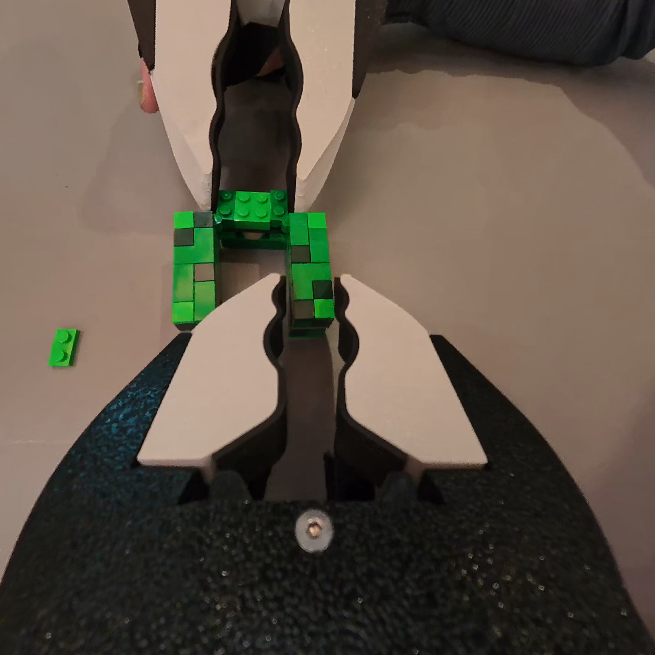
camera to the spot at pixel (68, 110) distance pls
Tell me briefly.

The depth is 167mm.

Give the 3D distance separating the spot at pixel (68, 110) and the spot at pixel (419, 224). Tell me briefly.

210mm or so.

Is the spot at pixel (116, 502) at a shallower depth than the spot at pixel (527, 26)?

yes

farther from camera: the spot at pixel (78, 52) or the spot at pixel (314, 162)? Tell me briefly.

The farther one is the spot at pixel (78, 52).

